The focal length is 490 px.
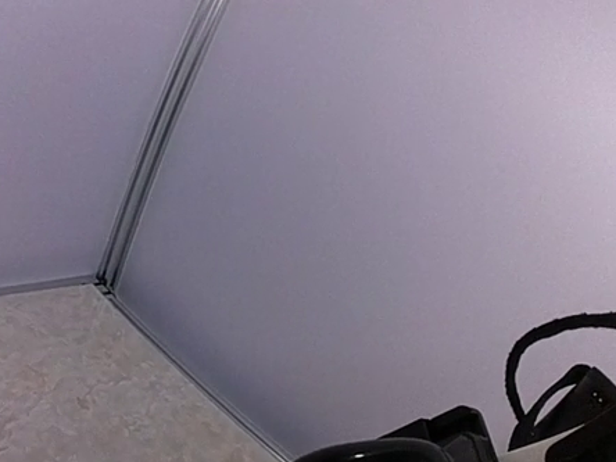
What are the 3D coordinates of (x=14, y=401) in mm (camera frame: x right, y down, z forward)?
(-338, 194, 471)

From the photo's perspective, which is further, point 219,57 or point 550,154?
point 219,57

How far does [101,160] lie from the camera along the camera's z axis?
0.725 m

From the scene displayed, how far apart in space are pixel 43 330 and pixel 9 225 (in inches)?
6.58

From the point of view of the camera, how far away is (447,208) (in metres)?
0.581

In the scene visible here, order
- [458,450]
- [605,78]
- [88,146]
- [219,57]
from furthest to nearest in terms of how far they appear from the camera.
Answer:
[219,57] > [88,146] > [605,78] > [458,450]

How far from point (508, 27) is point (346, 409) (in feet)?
1.786

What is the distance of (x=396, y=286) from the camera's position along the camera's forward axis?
61.2 centimetres

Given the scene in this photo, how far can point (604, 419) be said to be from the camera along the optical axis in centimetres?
13.0

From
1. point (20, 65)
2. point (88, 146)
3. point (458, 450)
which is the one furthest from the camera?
point (88, 146)

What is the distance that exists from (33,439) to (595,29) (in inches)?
31.26

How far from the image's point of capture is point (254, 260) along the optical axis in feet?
2.332

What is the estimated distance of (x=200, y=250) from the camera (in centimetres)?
75.8

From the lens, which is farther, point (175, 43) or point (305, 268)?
point (175, 43)

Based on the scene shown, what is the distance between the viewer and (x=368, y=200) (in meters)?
0.628

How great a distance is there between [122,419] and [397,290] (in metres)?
0.380

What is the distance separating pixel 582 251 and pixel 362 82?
0.346 metres

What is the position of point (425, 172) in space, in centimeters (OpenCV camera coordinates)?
(14.4, -7.2, 59.2)

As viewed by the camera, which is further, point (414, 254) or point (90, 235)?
point (90, 235)

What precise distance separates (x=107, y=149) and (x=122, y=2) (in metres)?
0.235

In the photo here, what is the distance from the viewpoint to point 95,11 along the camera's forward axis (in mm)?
578

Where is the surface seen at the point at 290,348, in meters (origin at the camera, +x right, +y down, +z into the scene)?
(-0.024, 0.168, 0.685)

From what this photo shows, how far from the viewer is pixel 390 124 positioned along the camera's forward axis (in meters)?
0.612
